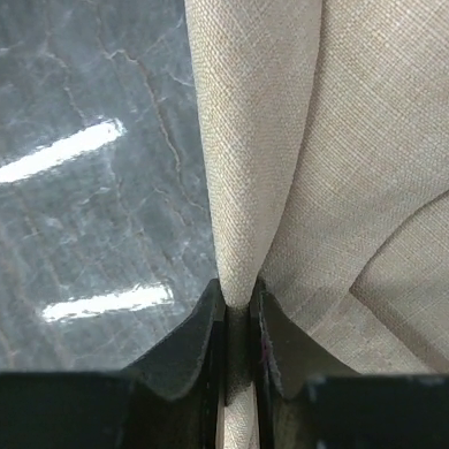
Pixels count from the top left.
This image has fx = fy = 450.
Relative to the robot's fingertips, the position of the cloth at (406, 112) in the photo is higher.
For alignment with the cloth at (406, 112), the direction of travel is right.
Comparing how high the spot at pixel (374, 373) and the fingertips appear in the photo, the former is lower.
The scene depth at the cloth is 0.122 m.
